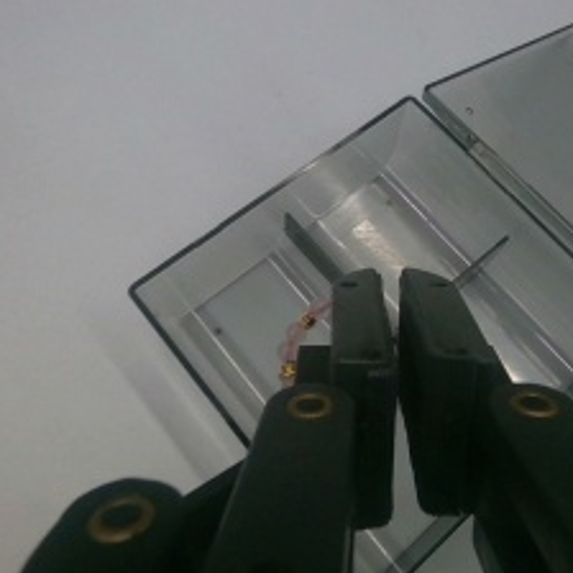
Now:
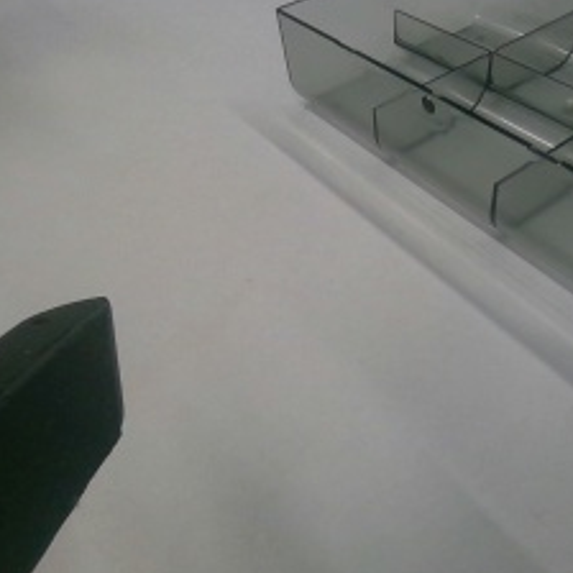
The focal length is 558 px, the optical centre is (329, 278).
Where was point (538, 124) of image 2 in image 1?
hidden
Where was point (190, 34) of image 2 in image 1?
[22, 140]
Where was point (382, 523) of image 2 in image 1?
out of view
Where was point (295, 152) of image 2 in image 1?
[166, 420]
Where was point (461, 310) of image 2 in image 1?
out of view
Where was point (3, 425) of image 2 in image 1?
on the gripper
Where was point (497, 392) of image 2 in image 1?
out of view
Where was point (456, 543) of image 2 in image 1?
out of view
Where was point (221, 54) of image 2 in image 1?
[67, 195]
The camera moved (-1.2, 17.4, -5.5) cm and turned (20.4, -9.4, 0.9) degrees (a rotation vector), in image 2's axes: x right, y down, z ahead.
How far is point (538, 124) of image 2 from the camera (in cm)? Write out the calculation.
In image 1: hidden, so can't triangulate
Depth by eye ≈ 22.3 cm
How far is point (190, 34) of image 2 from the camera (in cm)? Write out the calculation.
In image 1: (22, 140)
Lens distortion: small
Without the rotation = (22, 140) rotated by (-20.4, 9.4, -0.9) degrees = (137, 348)
Disparity in y = 348 - 34 = 314 px
Pixels from centre = 348 - 278 = 70 px
Depth = (focal length * move down - pixels from centre * move ahead) / disparity = (558 * 17.4 - 70 * (-5.5)) / 314 = (9709.2 - (-385)) / 314 = 10094.2 / 314 = 32.1 cm
